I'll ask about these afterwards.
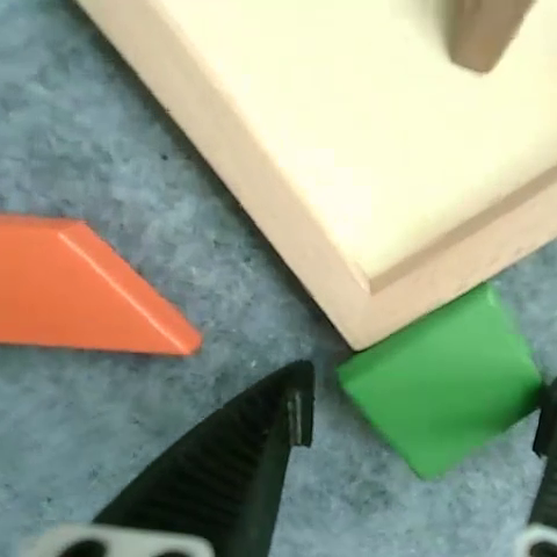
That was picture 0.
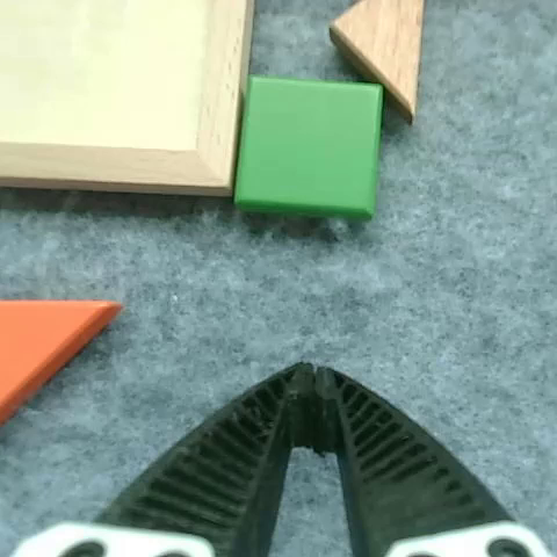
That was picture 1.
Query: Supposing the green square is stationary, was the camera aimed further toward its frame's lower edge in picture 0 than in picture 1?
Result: no
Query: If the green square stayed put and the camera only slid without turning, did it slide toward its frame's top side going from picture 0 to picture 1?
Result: no
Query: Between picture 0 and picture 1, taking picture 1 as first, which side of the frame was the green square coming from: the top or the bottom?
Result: the top
